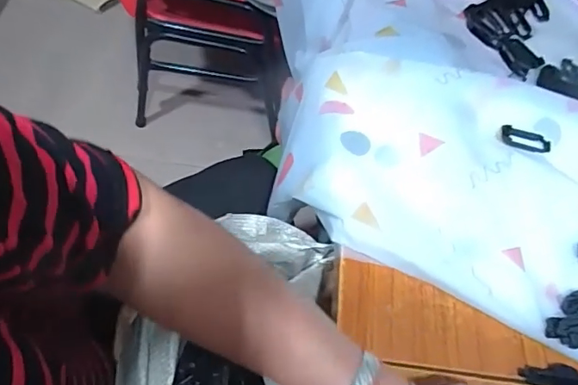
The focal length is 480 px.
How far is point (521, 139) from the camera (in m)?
0.488
